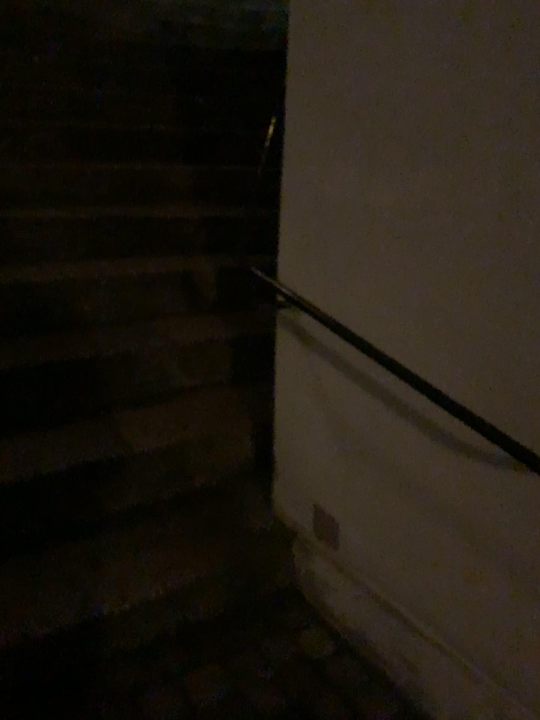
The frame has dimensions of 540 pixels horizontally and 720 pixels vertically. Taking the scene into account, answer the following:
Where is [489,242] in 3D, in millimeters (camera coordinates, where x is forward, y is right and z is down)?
(1040, 377, -189)

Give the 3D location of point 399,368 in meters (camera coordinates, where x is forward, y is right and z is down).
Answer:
(1.09, 0.23, 0.03)

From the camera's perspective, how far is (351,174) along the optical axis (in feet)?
4.20

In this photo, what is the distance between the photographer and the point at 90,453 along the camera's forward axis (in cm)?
173

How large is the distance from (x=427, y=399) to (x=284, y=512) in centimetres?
77

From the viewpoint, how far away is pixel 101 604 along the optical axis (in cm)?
142

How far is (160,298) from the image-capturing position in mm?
2316

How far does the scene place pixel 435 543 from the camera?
126cm

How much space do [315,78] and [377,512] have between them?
38.3 inches

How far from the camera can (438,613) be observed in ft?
4.21

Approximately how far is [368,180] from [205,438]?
0.97 meters

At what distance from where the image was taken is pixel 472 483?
1160 mm

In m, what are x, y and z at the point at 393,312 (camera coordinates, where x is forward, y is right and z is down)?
(1.26, 0.26, -0.08)

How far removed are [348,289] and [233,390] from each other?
895 millimetres

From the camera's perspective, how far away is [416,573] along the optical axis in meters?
1.32

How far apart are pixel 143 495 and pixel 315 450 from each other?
58 centimetres

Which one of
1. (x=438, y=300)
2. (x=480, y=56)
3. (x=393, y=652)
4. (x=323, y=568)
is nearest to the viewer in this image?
(x=480, y=56)

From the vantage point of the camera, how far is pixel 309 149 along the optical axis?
4.52 ft

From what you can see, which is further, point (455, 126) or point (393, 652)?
point (393, 652)

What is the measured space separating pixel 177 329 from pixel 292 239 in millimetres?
842

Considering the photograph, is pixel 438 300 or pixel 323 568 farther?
pixel 323 568

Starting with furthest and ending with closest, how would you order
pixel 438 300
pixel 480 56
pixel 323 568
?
pixel 323 568 > pixel 438 300 > pixel 480 56
